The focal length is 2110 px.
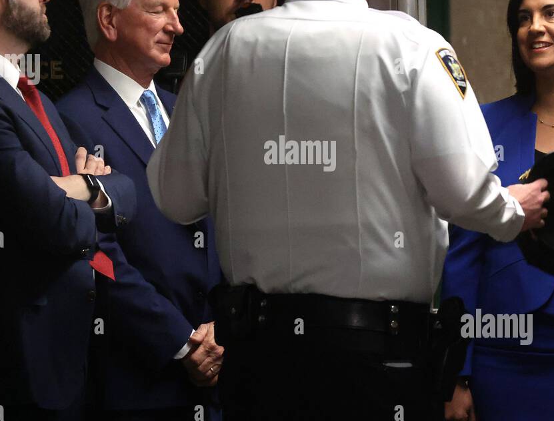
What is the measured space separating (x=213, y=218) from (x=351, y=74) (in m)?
0.61

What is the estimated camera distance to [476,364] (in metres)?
5.70

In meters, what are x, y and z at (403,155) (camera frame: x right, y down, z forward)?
(0.28, -0.12, 4.62)

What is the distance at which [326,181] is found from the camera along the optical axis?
4643mm

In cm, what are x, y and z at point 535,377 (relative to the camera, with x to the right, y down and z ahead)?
(68, 44, 554)

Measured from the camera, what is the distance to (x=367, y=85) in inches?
180

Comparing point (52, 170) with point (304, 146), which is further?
point (52, 170)

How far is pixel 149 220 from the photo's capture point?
5.81 metres

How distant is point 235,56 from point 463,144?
0.57 metres

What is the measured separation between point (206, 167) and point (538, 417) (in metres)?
1.24

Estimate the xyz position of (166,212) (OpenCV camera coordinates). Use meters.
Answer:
(-0.26, 0.00, 5.04)

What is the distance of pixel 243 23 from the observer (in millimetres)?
4778

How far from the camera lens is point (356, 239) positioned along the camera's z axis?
15.3ft

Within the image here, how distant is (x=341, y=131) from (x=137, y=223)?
1.32 m

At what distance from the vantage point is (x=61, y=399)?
5.61m

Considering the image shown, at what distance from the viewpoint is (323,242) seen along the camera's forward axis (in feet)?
15.3

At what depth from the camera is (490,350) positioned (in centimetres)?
564

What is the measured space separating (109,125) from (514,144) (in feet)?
3.71

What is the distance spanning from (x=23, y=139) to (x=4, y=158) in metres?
0.09

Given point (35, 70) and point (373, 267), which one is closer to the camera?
point (373, 267)

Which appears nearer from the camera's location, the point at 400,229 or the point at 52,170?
the point at 400,229
